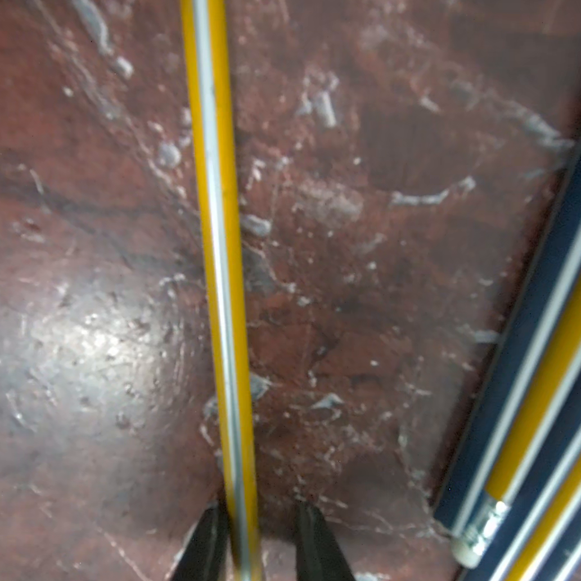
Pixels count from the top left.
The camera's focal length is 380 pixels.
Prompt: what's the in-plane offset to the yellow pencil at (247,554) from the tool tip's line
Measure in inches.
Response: left 0.1 in and down 0.2 in

